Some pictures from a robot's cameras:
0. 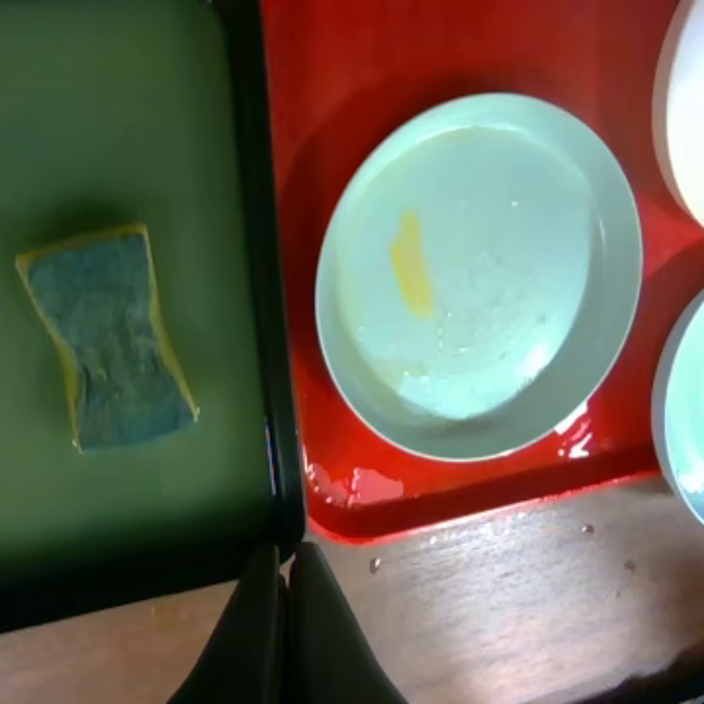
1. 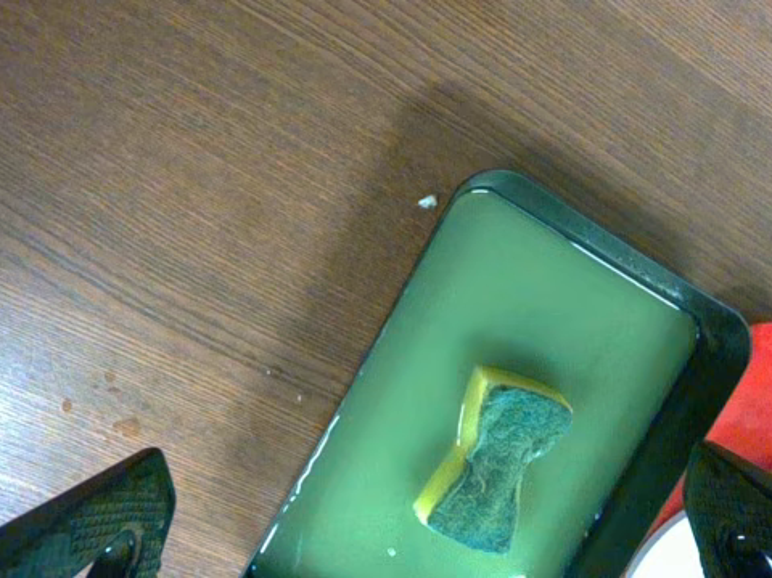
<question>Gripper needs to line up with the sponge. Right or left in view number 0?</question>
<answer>left</answer>
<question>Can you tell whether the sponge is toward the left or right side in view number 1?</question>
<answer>right</answer>
